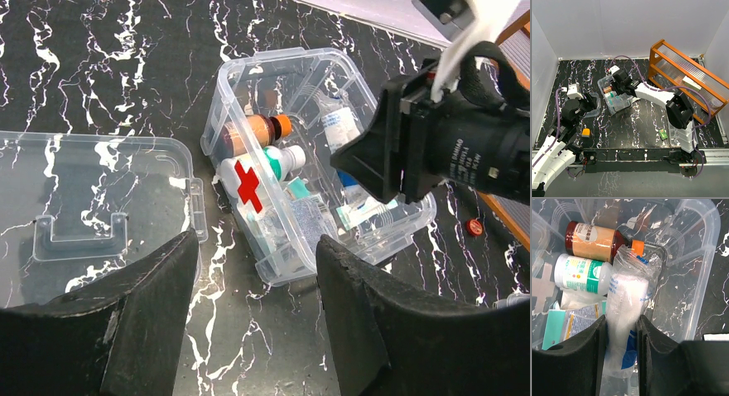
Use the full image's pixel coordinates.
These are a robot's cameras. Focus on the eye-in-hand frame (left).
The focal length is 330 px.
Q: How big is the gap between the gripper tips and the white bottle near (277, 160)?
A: Estimated at 9.2in.
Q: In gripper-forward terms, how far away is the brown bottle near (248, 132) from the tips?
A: It's 5.6in.
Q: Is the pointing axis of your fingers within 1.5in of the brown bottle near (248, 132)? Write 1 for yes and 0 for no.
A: 0
